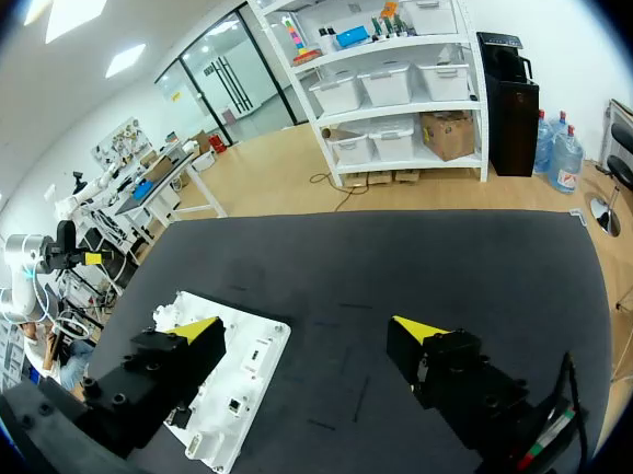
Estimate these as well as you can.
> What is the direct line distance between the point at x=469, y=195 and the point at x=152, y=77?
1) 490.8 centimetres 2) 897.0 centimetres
1)
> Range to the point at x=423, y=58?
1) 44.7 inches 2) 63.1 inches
1)
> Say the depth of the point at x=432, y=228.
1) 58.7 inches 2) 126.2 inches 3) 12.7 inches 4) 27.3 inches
3)
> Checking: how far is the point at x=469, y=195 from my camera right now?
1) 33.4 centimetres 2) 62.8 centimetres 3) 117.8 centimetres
3)
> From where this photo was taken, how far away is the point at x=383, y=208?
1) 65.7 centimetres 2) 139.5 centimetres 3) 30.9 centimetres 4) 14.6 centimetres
2)
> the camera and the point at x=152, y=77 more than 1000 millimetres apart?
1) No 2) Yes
2)
